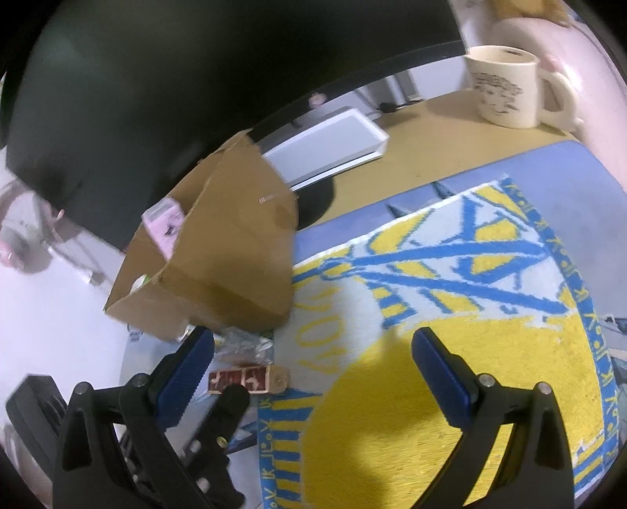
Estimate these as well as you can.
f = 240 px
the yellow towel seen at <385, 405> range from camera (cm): 12.0
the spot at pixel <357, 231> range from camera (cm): 20.9
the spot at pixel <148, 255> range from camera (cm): 30.0
